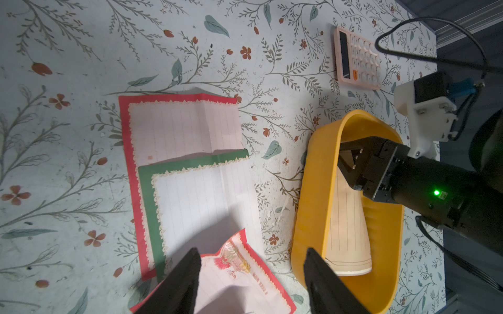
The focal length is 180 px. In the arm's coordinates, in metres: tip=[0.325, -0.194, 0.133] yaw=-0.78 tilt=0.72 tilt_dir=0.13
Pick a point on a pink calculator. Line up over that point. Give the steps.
Pink calculator: pixel (356, 62)
Where the gripper would land: (203, 214)
Error right in the picture ≈ 0.256 m
Error up in the picture ≈ 0.219 m
Picture right, in the arm's axes = (cos(yaw), sin(yaw)) = (cos(-0.78), sin(-0.78)) = (0.711, -0.703)
Picture up, in the arm's axes = (-sin(yaw), cos(yaw)) = (0.703, 0.711)
Move = error right * picture right + error up * picture up = 0.256 * (0.711, -0.703) + 0.219 * (0.703, 0.711) = (0.336, -0.024) m
Goal = tip + move = (0.325, -0.194) + (0.336, -0.024) = (0.661, -0.218) m
Length of the move = sqrt(0.336^2 + (-0.024)^2) = 0.337 m
Lined up already (within 0.02 m)? 0.337 >= 0.02, so no
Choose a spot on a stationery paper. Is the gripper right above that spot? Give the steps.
Stationery paper: pixel (201, 195)
Where the gripper would land: (203, 214)
Error right in the picture ≈ -0.003 m
Error up in the picture ≈ 0.019 m
Picture right, in the arm's axes = (cos(yaw), sin(yaw)) = (cos(-0.78), sin(-0.78)) = (0.711, -0.703)
Picture up, in the arm's axes = (-sin(yaw), cos(yaw)) = (0.703, 0.711)
Move = error right * picture right + error up * picture up = -0.003 * (0.711, -0.703) + 0.019 * (0.703, 0.711) = (0.011, 0.016) m
Goal = tip + move = (0.325, -0.194) + (0.011, 0.016) = (0.336, -0.178) m
Length of the move = sqrt(0.011^2 + 0.016^2) = 0.019 m
Lined up (within 0.02 m)? 0.019 < 0.02, so yes
